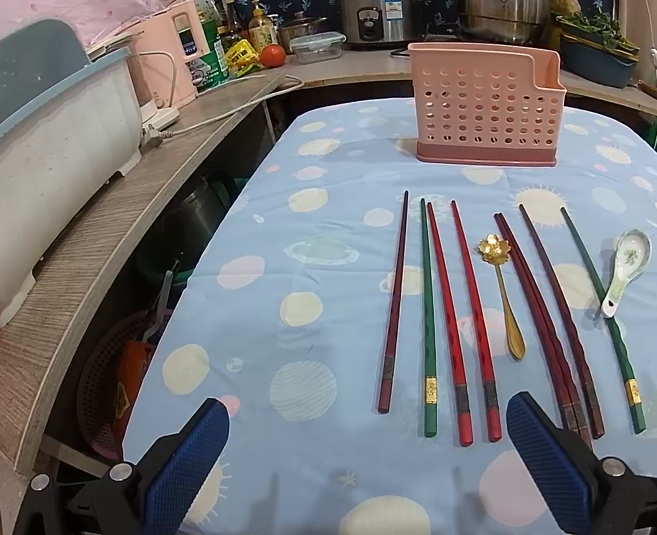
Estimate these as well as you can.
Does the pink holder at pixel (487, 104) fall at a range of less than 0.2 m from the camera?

No.

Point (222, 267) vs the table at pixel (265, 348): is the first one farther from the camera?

Yes.

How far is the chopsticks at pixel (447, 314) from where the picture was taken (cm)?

The camera is 23.8 cm from the chopsticks at pixel (447, 314).

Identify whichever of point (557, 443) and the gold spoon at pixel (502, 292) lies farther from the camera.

the gold spoon at pixel (502, 292)

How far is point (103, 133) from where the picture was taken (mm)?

Roughly 353 mm from the viewpoint.

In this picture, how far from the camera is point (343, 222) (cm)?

Roughly 34.3 cm.

